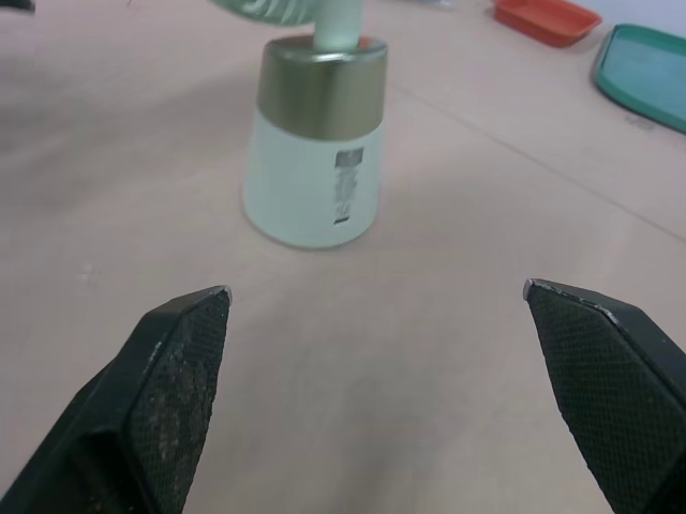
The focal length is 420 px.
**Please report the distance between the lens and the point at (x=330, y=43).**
roughly 17.0 centimetres

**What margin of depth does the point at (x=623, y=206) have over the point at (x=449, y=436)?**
roughly 11.8 centimetres

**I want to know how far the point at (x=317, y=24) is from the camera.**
roughly 16.7 centimetres

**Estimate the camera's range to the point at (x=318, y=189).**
roughly 20.7 centimetres

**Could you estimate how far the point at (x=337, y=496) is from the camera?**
roughly 14.7 centimetres

